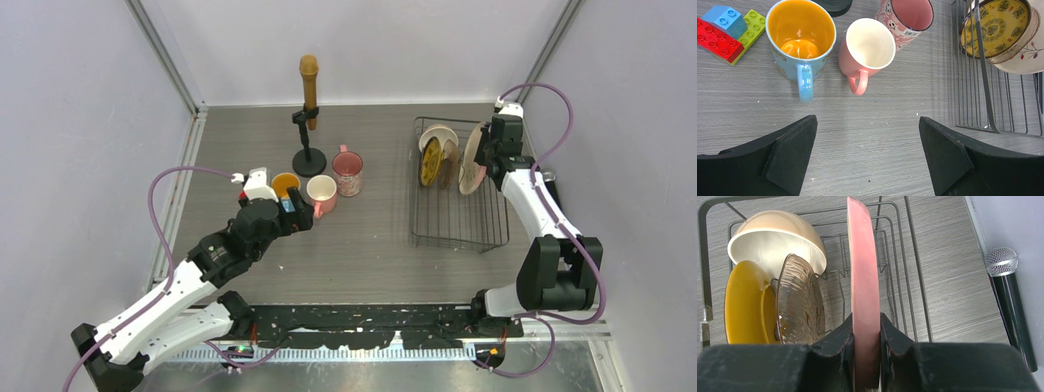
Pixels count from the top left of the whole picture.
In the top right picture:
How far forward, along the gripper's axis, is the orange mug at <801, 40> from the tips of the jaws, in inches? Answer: About 7.9 in.
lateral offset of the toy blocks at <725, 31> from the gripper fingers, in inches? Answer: My estimate is 7.7 in left.
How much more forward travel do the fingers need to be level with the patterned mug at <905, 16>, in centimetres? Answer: About 24.4 cm, forward only.
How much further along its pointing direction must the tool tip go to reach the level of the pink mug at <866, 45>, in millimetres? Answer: About 203 mm.
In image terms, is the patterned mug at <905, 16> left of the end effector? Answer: No
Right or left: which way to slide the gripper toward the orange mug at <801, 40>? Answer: Left!
